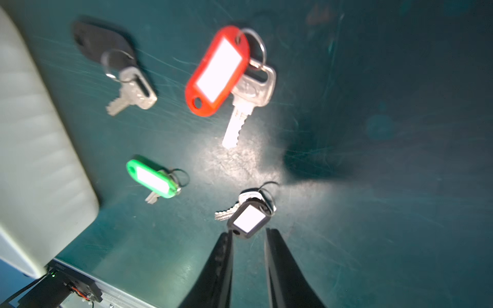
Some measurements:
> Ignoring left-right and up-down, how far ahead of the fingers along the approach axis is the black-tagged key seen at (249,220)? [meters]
0.034 meters.
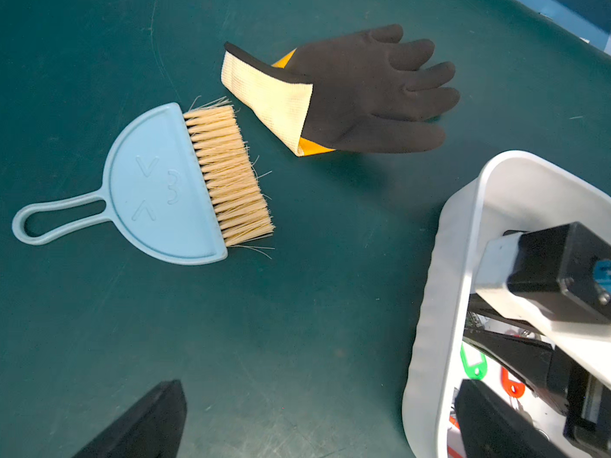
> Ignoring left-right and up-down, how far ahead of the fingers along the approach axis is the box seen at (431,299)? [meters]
0.108 meters.
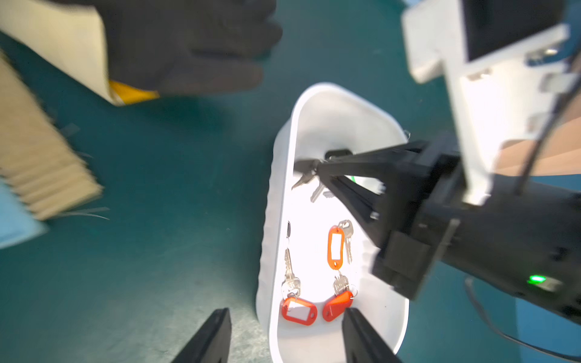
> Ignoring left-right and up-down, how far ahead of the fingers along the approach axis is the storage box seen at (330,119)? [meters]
0.151 meters.
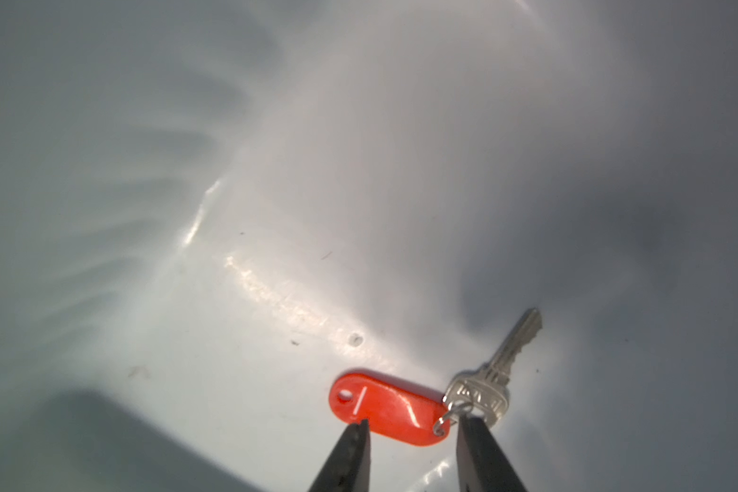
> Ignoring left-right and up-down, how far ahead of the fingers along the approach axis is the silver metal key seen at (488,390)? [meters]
0.028 meters.
